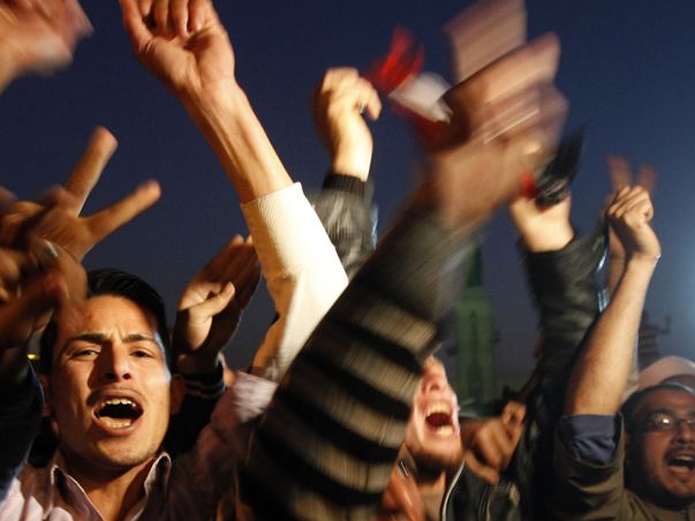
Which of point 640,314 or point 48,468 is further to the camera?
point 640,314

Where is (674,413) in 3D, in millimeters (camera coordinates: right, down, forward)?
(1204, 565, 3304)

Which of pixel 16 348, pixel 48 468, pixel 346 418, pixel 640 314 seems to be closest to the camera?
pixel 346 418

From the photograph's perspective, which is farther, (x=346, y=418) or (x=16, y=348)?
(x=16, y=348)

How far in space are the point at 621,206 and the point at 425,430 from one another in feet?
3.84

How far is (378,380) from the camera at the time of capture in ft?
3.23

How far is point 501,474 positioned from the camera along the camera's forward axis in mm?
2827

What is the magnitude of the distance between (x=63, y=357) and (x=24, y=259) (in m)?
0.55

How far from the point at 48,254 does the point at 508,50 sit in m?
0.77

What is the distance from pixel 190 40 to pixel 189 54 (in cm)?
4

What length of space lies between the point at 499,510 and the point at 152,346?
4.20 feet

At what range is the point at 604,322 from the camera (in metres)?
2.78

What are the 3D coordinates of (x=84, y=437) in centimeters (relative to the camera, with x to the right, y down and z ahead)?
(-53, 36, 174)

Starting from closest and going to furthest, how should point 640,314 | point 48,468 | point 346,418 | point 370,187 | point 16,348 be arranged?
point 346,418 < point 16,348 < point 48,468 < point 370,187 < point 640,314

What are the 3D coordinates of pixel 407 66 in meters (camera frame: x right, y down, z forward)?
(0.15, -0.49, 2.25)

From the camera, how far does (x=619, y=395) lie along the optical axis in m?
2.72

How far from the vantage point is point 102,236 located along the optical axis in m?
1.52

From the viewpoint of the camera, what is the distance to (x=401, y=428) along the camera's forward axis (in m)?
1.01

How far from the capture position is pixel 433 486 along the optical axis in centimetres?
244

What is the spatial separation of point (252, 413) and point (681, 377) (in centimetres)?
256

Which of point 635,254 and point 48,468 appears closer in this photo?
point 48,468

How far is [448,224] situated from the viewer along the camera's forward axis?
0.99m

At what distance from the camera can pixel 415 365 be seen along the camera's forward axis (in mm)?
996
